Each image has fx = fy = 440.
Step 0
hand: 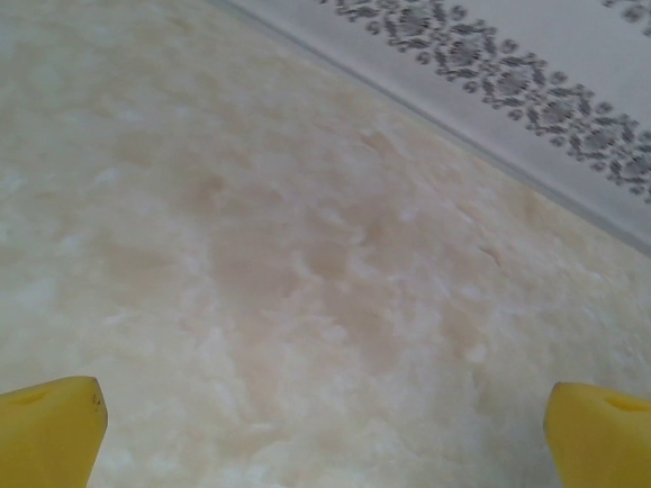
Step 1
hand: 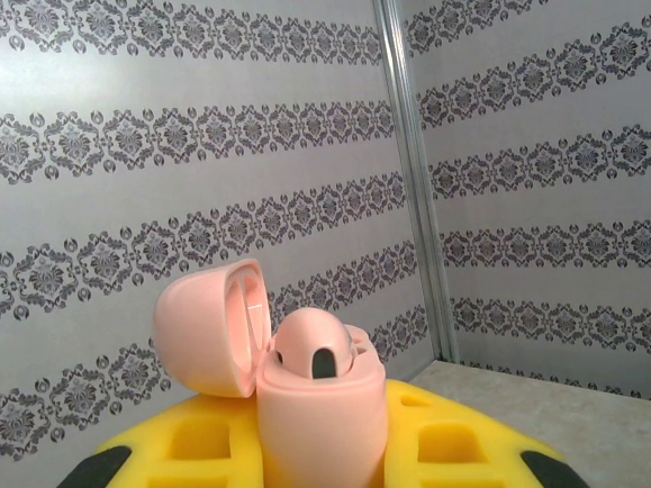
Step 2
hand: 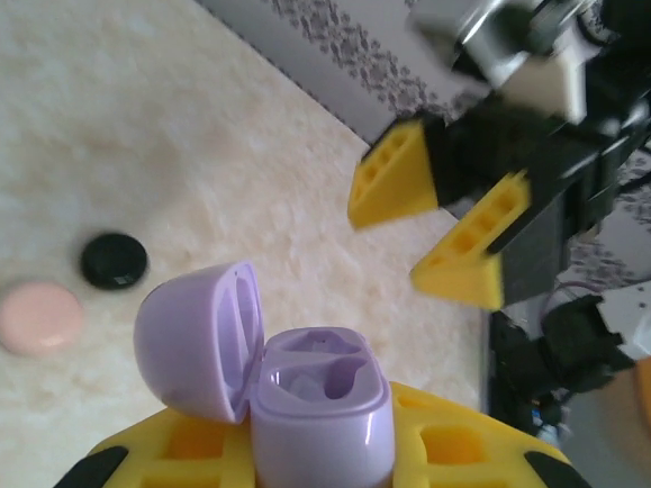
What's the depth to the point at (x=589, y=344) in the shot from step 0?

0.442 metres

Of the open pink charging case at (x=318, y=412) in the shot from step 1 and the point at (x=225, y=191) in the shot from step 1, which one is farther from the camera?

The point at (x=225, y=191) in the shot from step 1

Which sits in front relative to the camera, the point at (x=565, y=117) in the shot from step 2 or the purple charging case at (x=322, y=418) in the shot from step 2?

The purple charging case at (x=322, y=418) in the shot from step 2

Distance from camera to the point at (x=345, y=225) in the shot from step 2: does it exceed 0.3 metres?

Yes

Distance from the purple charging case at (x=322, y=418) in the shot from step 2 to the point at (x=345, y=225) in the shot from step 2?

0.493 metres

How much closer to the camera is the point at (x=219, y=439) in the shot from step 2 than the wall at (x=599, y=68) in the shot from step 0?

0.343 metres

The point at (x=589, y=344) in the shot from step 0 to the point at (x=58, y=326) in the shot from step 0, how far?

0.464 metres

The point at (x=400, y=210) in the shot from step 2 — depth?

0.257 metres

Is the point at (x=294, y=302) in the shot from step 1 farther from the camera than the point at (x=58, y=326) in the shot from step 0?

Yes

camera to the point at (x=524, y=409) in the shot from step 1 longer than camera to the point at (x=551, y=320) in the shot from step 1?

No

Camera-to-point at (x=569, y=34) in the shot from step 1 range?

0.628 metres

